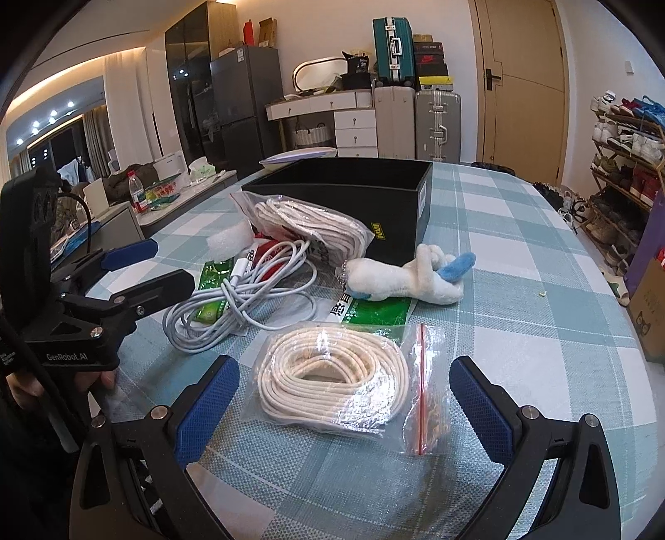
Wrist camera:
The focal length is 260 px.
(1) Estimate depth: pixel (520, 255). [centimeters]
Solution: The range from the camera to pixel (520, 255) is 23.0cm.
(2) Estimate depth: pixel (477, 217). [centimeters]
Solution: The range from the camera to pixel (477, 217) is 30.4cm.
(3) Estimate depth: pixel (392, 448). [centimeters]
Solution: The range from the camera to pixel (392, 448) is 11.1cm.
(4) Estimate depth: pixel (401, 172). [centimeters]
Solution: The range from the camera to pixel (401, 172) is 27.6cm.
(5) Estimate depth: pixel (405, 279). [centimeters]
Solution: The range from the camera to pixel (405, 279) is 17.1cm.
